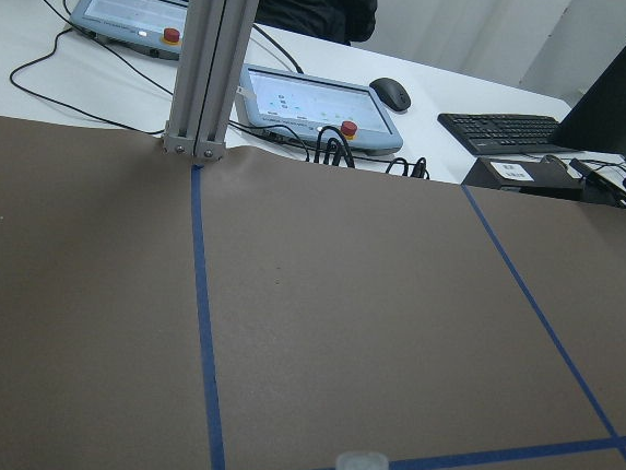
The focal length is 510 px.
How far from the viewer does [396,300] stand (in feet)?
1.764

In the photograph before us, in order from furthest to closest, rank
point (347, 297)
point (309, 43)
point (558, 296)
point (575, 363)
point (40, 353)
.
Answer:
point (309, 43) > point (558, 296) > point (575, 363) > point (347, 297) > point (40, 353)

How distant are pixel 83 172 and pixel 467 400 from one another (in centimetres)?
44.2

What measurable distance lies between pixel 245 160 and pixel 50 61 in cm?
44.5

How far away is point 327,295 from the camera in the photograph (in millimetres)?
511

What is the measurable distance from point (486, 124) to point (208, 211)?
0.868 m

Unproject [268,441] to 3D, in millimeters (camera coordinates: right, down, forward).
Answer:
(-34, 156, 385)

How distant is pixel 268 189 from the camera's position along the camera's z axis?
60.3cm

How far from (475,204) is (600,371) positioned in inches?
10.84

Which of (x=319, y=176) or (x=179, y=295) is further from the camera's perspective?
(x=319, y=176)

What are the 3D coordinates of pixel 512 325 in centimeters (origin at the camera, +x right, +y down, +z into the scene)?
(22.6, 10.2, 56.8)

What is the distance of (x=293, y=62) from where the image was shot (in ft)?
3.651

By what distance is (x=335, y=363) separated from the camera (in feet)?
1.494

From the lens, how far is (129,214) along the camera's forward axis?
505 mm

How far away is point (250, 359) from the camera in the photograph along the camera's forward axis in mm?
431

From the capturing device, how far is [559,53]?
2152 mm

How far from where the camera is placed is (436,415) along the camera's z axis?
0.449m

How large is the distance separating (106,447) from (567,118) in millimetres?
859

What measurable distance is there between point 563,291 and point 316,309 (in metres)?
0.355

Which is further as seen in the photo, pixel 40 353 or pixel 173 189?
pixel 173 189

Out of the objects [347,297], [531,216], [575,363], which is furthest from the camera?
[531,216]

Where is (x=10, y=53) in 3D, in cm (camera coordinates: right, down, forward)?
(-48.3, -29.0, 81.9)

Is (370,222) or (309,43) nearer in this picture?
(370,222)
